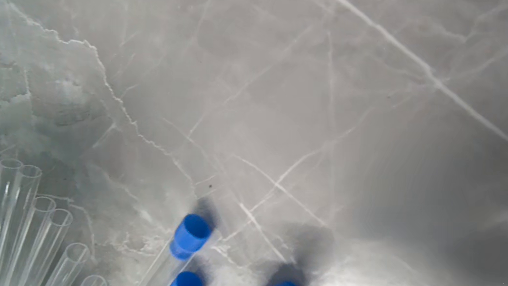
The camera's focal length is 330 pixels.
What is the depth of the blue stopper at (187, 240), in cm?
15.8
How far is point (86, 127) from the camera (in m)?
0.226
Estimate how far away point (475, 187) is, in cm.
11.0
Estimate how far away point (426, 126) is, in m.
0.117
